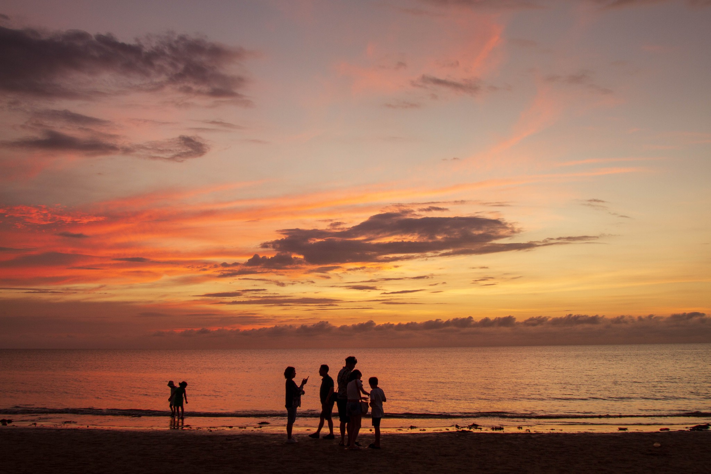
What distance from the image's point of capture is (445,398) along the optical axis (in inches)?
1481

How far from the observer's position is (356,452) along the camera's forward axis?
12.7 meters

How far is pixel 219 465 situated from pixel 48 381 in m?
55.7

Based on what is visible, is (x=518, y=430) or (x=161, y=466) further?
(x=518, y=430)

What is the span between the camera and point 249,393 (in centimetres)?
4278

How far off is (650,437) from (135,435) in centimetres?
1801

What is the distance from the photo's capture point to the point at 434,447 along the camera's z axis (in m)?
14.2

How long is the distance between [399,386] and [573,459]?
123 feet

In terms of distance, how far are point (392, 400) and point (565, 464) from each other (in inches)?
987

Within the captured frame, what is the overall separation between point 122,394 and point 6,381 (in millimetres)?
25749

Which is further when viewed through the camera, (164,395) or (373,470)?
(164,395)

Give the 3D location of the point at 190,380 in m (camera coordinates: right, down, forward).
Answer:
(-21.47, 18.56, 60.41)

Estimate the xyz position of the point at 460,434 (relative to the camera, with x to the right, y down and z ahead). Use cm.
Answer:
(391, 733, 1731)

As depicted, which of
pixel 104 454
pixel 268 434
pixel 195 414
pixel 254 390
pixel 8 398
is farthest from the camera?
pixel 254 390

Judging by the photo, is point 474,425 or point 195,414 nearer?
point 474,425

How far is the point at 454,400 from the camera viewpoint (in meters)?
36.1

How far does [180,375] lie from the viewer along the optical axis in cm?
7256

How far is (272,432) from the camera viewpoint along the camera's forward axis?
1792 centimetres

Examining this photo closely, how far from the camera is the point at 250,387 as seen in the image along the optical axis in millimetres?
49344

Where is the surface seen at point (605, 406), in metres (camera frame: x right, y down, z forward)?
(17.44, 11.82, 32.41)

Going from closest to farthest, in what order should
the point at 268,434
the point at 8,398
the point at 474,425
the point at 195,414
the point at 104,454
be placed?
the point at 104,454 → the point at 268,434 → the point at 474,425 → the point at 195,414 → the point at 8,398

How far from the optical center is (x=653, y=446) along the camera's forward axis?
14.2m

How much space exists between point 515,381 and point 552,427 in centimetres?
3561
